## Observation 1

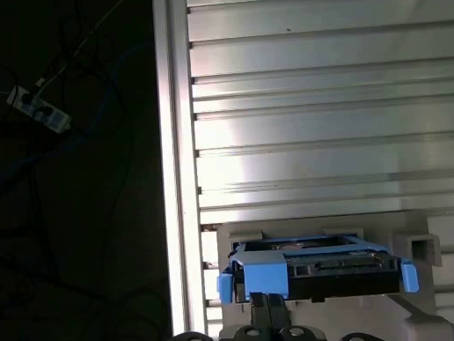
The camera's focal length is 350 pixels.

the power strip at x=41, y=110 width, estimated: 7.6 cm
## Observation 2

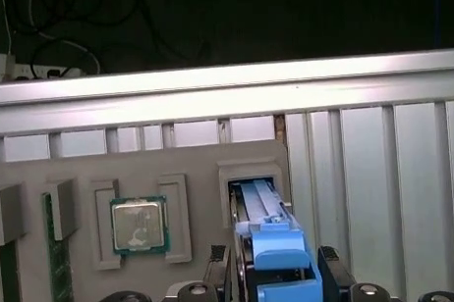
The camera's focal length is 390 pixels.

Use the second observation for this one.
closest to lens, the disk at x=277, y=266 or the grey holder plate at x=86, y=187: the disk
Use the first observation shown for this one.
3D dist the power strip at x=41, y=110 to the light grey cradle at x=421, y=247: 127.2 cm
